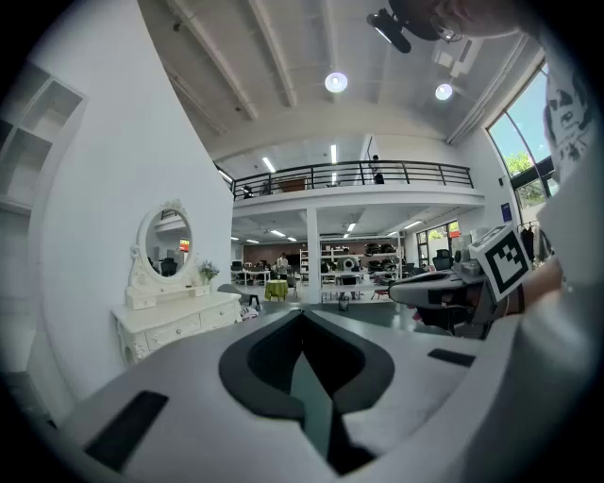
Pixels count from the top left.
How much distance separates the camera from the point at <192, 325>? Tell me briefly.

Looking through the camera, the point at <192, 325> is about 641 mm away.

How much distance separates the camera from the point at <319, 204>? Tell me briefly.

Looking through the camera, the point at <319, 204> is about 2934 mm away.

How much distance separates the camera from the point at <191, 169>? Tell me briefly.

Looking through the camera, the point at <191, 169> is about 935 mm away.

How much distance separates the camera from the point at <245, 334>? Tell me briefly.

Looking through the camera, the point at <245, 334> is about 70 mm away.

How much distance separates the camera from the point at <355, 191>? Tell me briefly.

Looking through the camera, the point at <355, 191> is about 2756 mm away.

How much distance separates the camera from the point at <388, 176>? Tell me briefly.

Looking through the camera, the point at <388, 176> is about 2909 mm away.

